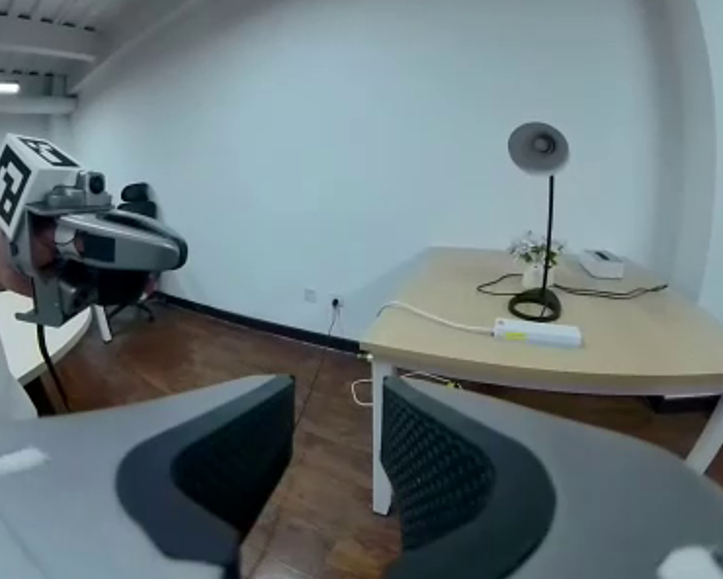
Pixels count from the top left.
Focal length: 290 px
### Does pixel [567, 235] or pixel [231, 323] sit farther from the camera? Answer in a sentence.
The farther one is pixel [231, 323].

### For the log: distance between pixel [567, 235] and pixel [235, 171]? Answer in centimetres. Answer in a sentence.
The distance is about 197 cm.

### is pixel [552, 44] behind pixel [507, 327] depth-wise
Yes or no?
yes

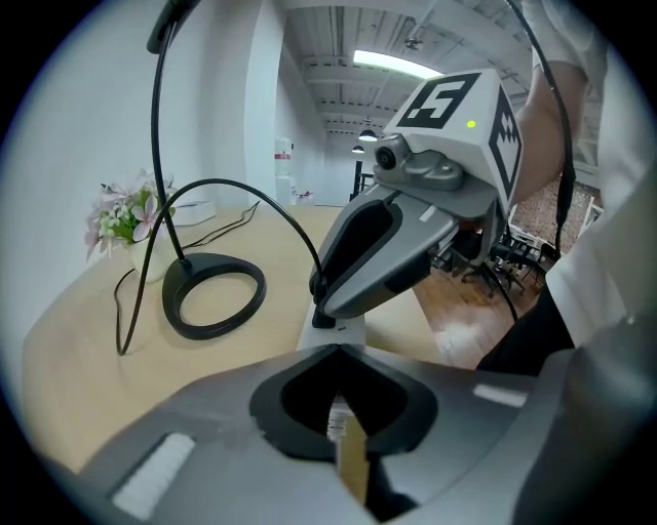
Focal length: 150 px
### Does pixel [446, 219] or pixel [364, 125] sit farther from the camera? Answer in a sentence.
The farther one is pixel [364, 125].

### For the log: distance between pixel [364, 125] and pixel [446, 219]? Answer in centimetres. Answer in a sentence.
The distance is about 488 cm.

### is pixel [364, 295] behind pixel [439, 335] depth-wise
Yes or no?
no

